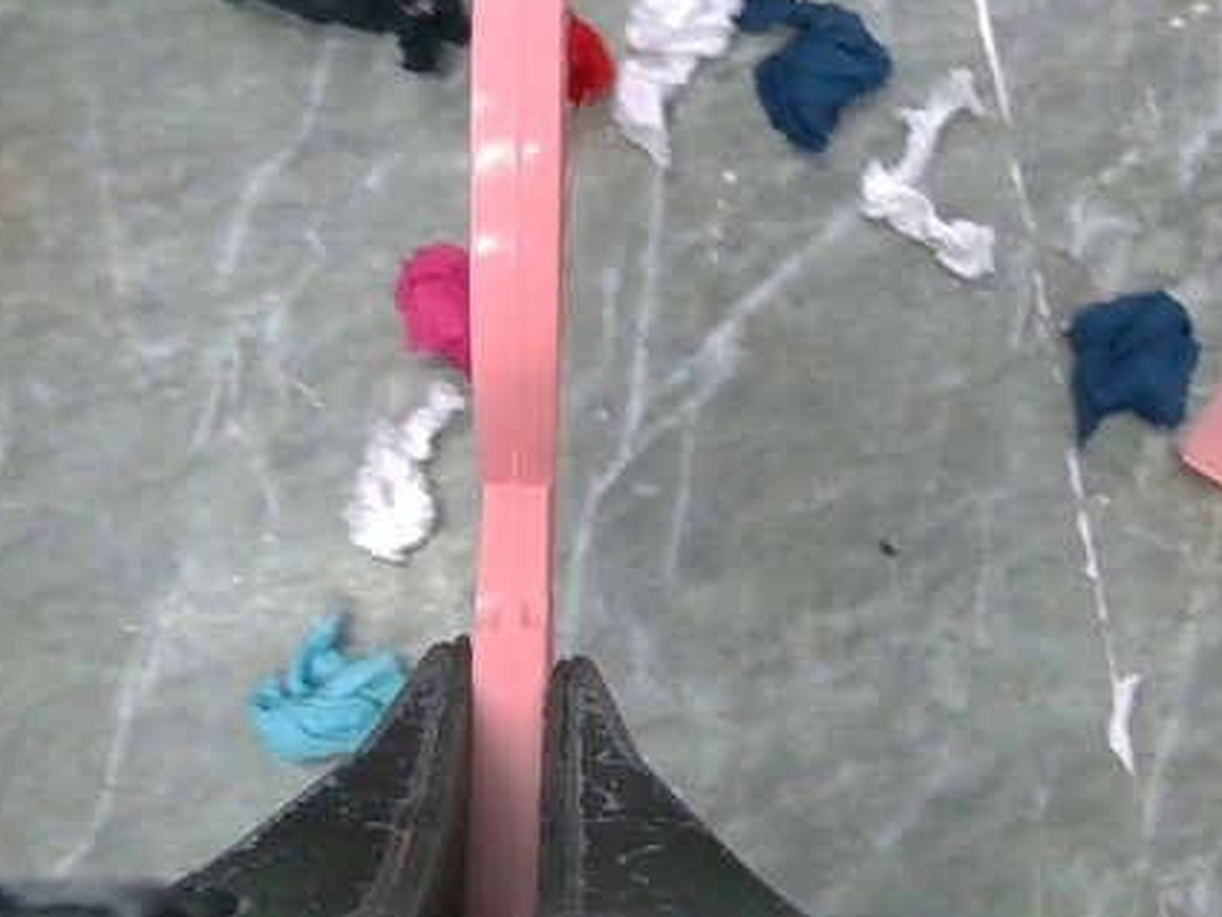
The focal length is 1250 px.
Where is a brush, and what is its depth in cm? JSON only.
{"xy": [520, 266], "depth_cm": 13.5}
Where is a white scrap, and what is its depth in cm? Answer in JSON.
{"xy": [393, 480], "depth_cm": 41.0}
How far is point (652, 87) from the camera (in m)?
0.420
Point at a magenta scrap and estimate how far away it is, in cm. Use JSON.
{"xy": [433, 298], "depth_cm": 40.4}
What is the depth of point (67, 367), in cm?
41.6
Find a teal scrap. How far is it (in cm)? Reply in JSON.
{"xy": [324, 690], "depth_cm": 38.0}
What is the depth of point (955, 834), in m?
0.402
